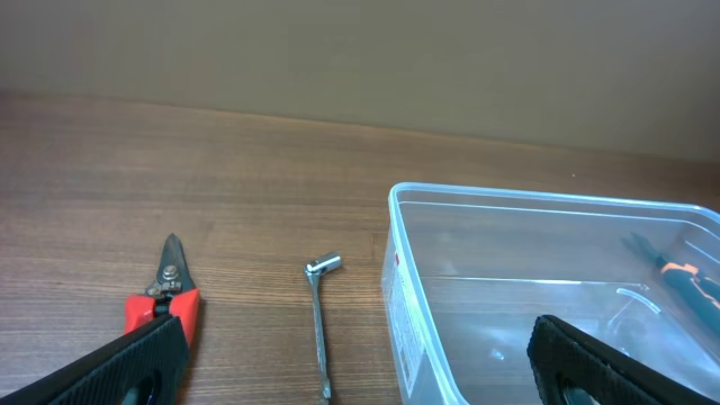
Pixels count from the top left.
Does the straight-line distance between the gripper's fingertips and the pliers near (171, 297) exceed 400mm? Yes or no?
no
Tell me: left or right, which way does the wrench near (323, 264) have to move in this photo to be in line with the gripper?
right
